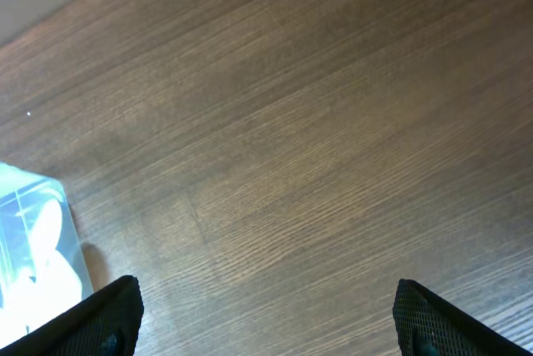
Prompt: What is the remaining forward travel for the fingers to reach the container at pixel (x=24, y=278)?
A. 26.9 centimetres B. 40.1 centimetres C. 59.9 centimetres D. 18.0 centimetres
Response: D

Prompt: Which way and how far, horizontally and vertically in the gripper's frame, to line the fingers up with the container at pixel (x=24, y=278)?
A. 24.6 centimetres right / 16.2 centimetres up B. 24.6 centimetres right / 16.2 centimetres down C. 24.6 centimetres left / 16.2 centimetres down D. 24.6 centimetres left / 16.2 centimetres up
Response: C

